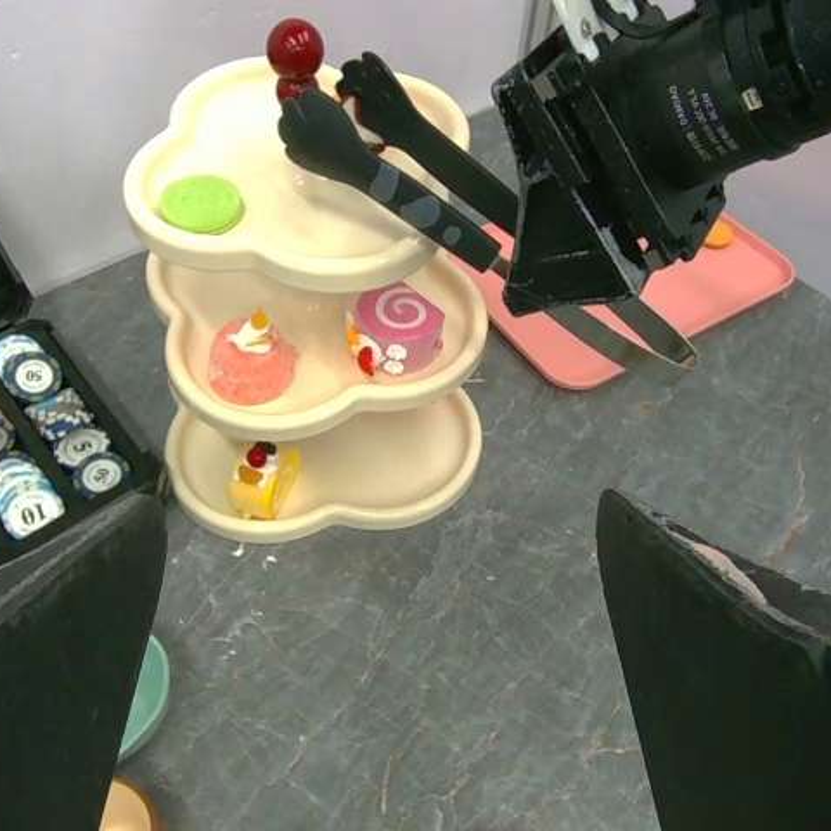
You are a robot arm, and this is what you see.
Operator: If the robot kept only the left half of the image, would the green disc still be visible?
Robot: yes
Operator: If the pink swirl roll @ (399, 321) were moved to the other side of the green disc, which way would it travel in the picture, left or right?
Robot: left
